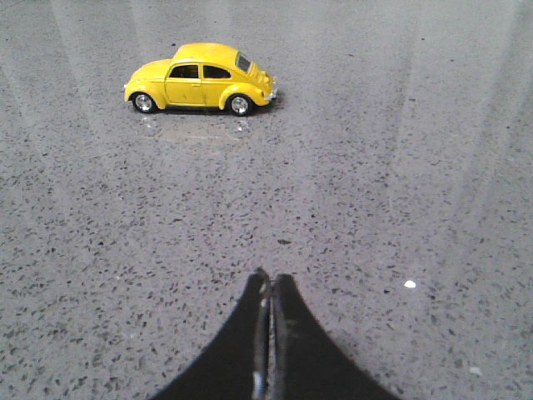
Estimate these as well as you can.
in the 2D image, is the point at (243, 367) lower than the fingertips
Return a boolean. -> true
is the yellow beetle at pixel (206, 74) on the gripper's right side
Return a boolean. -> false
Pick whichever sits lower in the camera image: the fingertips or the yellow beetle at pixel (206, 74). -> the fingertips
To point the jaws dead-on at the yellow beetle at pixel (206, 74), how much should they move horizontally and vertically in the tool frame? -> left: 4.2 centimetres; up: 4.7 centimetres
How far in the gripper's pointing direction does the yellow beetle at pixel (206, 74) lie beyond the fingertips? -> about 19.6 centimetres
